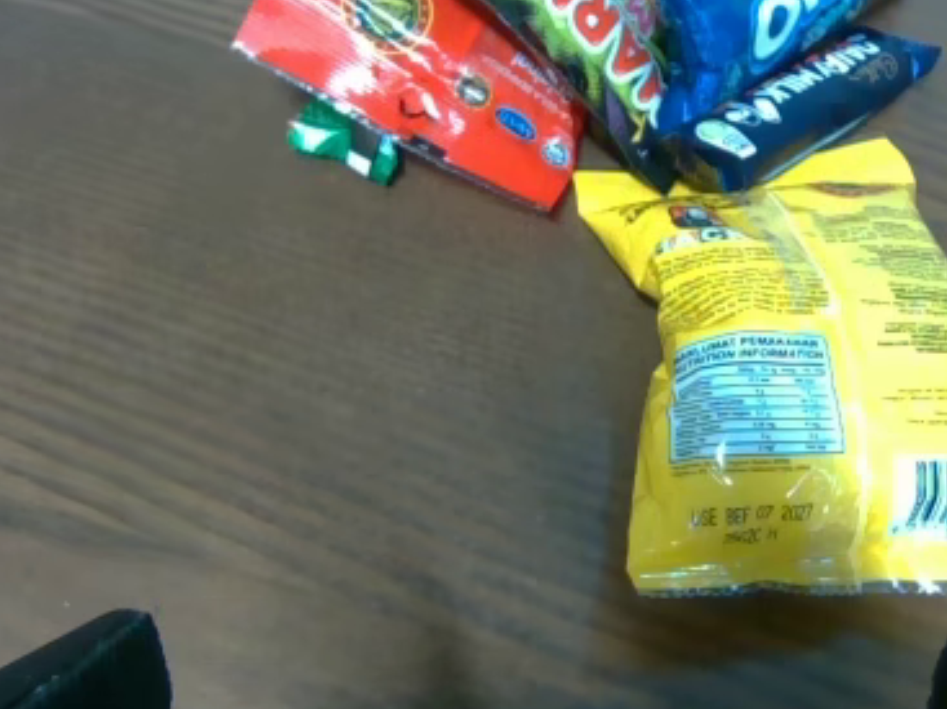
Operator: Which way, left or right, would I slide the gripper in a photo edit to move it toward the red snack packet at (362, 27)?
Robot: Left
Operator: Coming at the dark blue packet at (790, 117) from the same side as the red snack packet at (362, 27): is that the left or right in the camera image?
Robot: Left
Operator: Suppose a radar at the camera lens pinged once. Would the echo off the dark blue packet at (790, 117) arrive before the echo off the yellow packet at (837, 475)?
Robot: No
Operator: Could a small rightward step, from the camera's view, help line the gripper up with the yellow packet at (837, 475)?
Robot: Yes
Operator: Turning the photo 90 degrees so its left edge becomes the bottom, would the dark blue packet at (790, 117) be below or above the gripper?
Robot: Above
Operator: If the dark blue packet at (790, 117) and the yellow packet at (837, 475) swapped places, would the dark blue packet at (790, 117) look smaller to the camera afterward?
Robot: No
